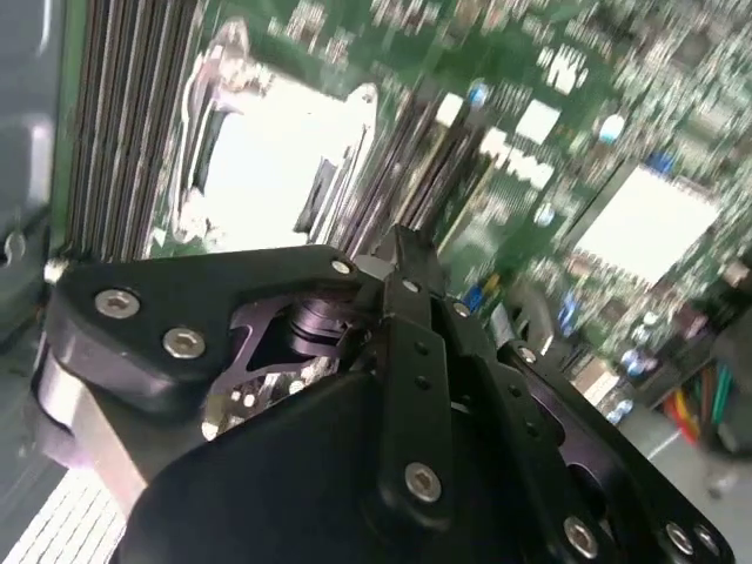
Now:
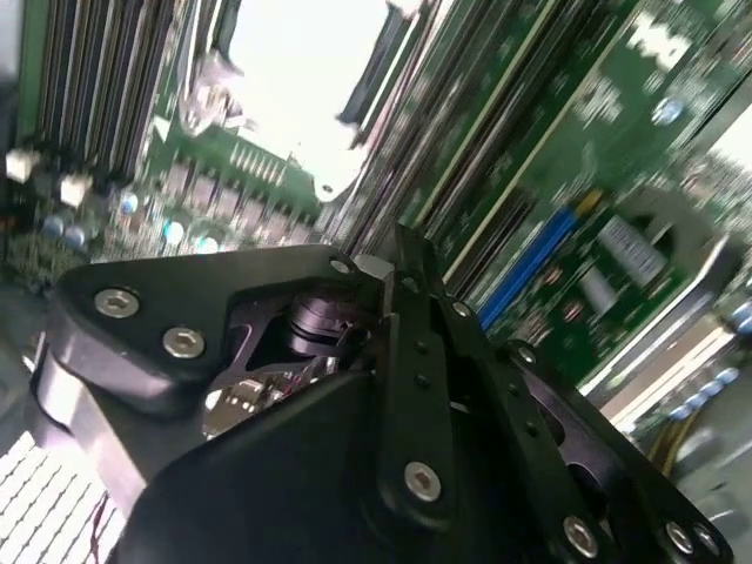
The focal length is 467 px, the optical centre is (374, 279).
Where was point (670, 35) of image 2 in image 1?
[538, 163]
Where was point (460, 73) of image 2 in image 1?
[380, 195]
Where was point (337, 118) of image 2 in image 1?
[292, 230]
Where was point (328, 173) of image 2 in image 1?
hidden
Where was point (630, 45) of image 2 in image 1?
[508, 172]
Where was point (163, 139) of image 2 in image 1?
[161, 244]
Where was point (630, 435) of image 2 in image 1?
hidden
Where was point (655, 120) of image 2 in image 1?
[536, 222]
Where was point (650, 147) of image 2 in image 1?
[536, 241]
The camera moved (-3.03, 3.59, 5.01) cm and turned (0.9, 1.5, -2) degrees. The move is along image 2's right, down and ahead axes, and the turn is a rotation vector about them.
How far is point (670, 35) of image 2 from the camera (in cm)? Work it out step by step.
Match in image 1: (538, 163)
Lens distortion: small
Without the rotation = (538, 163) rotated by (-0.9, -1.5, 2) degrees = (528, 177)
Disparity in x = 528 - 670 = -142 px
Pixels from centre = 528 - 374 = 154 px
Depth = (focal length · move right - pixels from centre · move ahead) / disparity = (467 · (-3.03) - 154 · 5.01) / (-142) = (-1415.01 - 771.54) / (-142) = -2186.55 / (-142) = 15.4 cm
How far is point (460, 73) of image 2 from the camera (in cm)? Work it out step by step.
Match in image 1: (380, 195)
Lens distortion: small
Without the rotation = (380, 195) rotated by (-0.9, -1.5, 2) degrees = (371, 203)
Disparity in y = 203 - 73 = 130 px
Pixels from centre = 203 - 279 = -76 px
Depth = (focal length · move down - pixels from centre · move ahead) / disparity = (467 · 3.59 - (-76) · 5.01) / 130 = (1676.53 - (-380.76)) / 130 = 2057.29 / 130 = 15.8 cm
